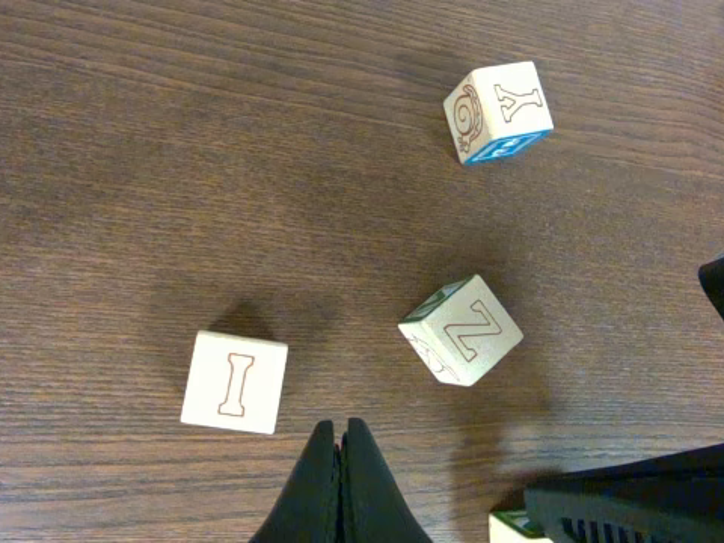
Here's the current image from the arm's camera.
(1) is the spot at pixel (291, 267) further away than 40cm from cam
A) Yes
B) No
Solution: B
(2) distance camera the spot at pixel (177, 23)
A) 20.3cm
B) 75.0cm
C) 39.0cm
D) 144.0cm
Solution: A
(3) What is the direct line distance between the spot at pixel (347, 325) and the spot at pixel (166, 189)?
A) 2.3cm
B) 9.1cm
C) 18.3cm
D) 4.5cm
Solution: B
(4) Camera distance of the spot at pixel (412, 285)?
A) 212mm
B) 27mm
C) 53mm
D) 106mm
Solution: A
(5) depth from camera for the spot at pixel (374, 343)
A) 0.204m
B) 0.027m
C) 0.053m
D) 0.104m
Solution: A
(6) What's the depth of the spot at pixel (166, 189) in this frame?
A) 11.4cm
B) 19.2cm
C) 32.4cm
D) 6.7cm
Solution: B
